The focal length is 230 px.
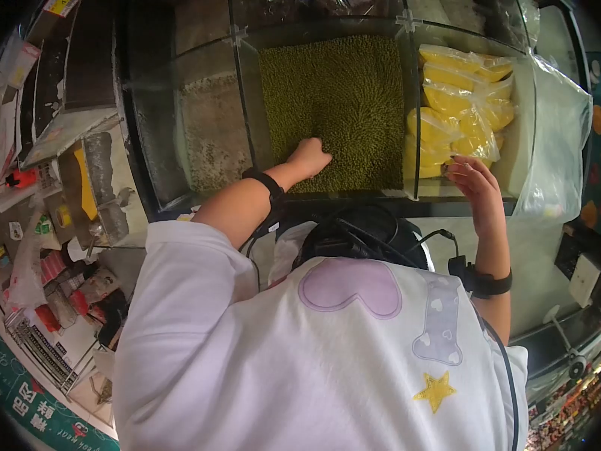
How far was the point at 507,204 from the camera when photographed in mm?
347

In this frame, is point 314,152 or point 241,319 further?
point 314,152

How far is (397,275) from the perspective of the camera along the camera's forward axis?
0.181 meters

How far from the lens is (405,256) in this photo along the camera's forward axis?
285 mm

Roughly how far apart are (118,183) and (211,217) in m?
0.616

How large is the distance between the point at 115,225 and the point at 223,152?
0.477m

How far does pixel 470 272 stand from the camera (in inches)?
10.49

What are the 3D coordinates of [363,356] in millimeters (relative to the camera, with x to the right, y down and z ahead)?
(41, 85, 128)

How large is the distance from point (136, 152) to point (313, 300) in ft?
1.649

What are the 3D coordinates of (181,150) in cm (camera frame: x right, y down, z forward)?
(-34.0, -21.2, 57.2)

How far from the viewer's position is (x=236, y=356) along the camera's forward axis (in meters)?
0.129

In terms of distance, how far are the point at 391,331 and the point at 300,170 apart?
30.9 cm

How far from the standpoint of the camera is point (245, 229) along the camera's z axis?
30.4cm

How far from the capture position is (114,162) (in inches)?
22.80

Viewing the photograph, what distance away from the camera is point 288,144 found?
0.470 m

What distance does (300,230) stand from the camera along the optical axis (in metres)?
0.472

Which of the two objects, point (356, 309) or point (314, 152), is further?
point (314, 152)

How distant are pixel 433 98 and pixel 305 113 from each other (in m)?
0.256

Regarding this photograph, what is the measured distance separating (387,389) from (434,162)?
0.467 metres

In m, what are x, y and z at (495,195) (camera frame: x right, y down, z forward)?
(0.257, -0.040, 0.222)
